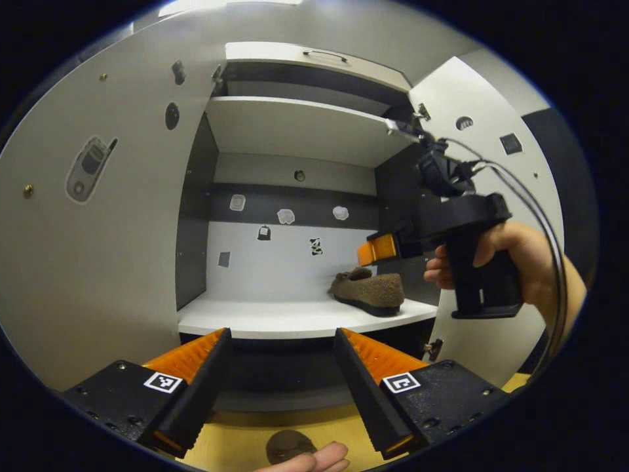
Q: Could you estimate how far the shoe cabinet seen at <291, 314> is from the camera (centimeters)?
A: 34.3 cm
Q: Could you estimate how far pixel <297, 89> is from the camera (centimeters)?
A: 42.9 cm
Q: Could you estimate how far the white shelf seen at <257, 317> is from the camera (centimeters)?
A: 31.0 cm
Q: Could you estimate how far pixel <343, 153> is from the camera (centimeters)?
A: 53.4 cm
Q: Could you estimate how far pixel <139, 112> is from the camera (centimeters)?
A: 9.4 cm
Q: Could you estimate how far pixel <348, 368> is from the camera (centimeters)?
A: 10.3 cm
